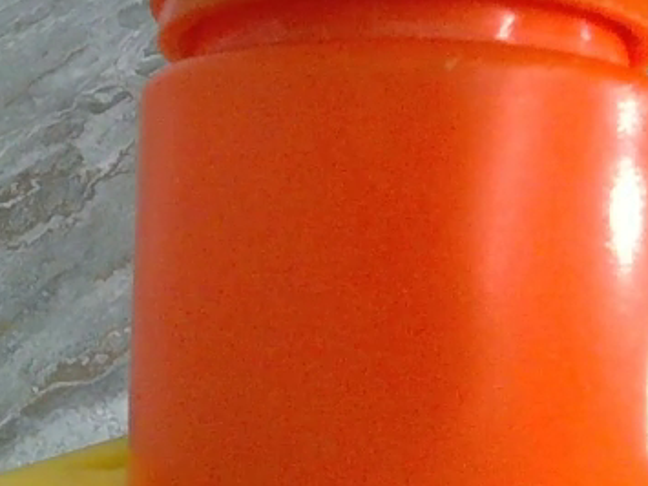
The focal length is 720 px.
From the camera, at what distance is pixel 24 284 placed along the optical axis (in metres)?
0.352

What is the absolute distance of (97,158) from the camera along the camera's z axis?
15.70 inches

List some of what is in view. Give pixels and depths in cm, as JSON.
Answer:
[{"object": "bottle", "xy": [397, 307], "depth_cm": 5.2}]

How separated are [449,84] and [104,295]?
1.058ft

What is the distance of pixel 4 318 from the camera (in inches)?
13.46

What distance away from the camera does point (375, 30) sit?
0.052 m

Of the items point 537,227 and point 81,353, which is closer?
point 537,227

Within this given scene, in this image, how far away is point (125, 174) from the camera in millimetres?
393

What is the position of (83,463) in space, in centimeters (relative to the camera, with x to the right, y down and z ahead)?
(-2.5, 2.3, 7.7)

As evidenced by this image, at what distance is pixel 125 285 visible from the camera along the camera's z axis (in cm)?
35.4

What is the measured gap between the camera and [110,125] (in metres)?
0.414

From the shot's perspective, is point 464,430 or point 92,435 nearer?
point 464,430

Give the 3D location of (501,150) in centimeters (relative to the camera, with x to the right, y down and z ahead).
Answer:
(1.3, -0.7, 5.1)

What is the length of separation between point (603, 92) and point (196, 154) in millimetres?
32

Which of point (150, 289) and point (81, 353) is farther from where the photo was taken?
point (81, 353)

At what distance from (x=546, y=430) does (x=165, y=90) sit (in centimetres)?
4.1

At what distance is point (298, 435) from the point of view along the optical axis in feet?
0.178

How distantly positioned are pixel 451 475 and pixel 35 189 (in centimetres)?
37.3
